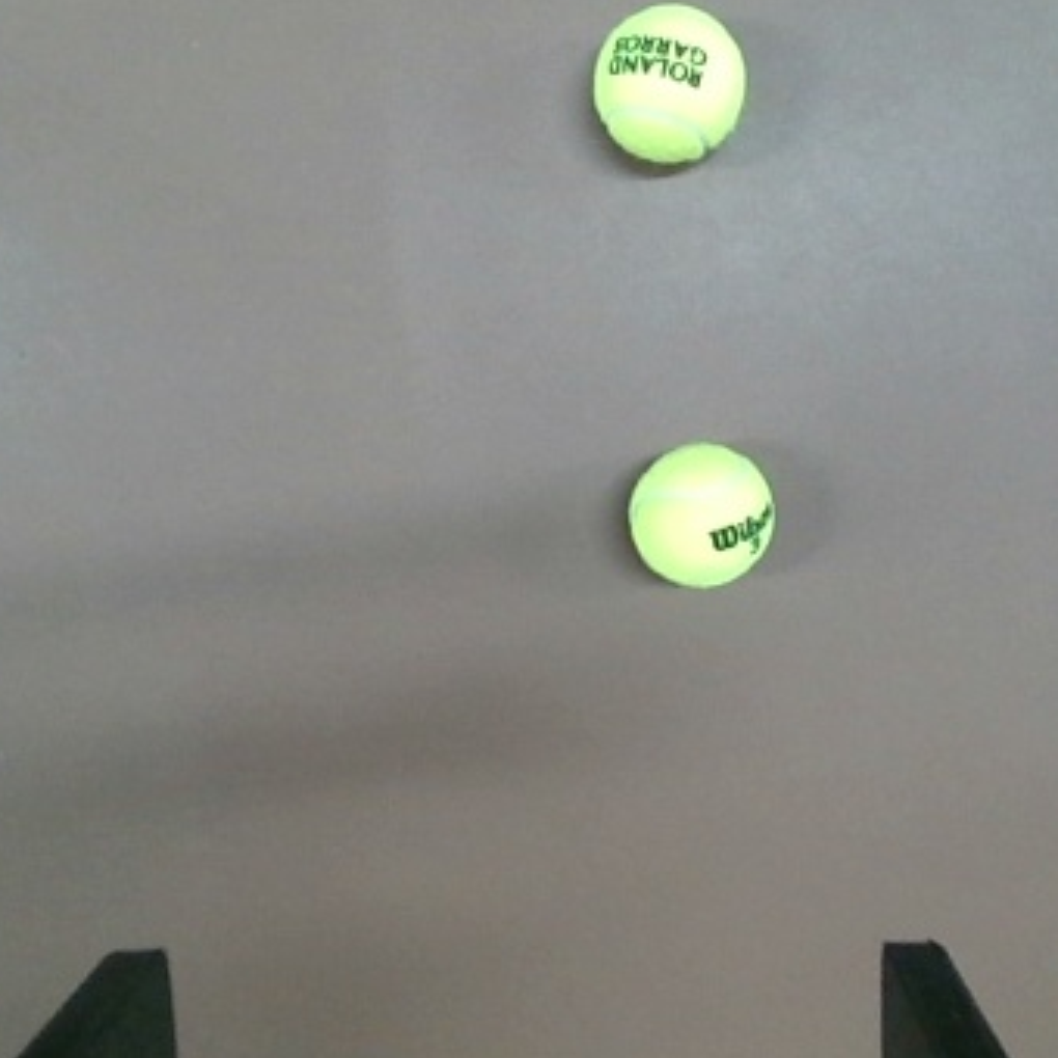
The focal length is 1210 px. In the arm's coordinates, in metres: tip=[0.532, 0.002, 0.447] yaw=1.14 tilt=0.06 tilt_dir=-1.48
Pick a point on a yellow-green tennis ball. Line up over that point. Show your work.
Yellow-green tennis ball: pixel (673, 70)
Going straight down, the gripper lands at: (622, 517)
Error right in the picture ~ 0.027 m
Error up in the picture ~ 0.203 m
Picture right, in the arm's axes = (cos(yaw), sin(yaw)) = (cos(1.14), sin(1.14)) = (0.418, 0.909)
Picture up, in the arm's axes = (-sin(yaw), cos(yaw)) = (-0.909, 0.418)
Move = error right * picture right + error up * picture up = 0.027 * (0.418, 0.909) + 0.203 * (-0.909, 0.418) = (-0.173, 0.109) m
Goal = tip + move = (0.532, 0.002) + (-0.173, 0.109) = (0.359, 0.111) m
Length of the move = sqrt((-0.173)**2 + 0.109**2) = 0.204 m
Lined up before the move (within 0.02 m)? 0.204 >= 0.02, so no
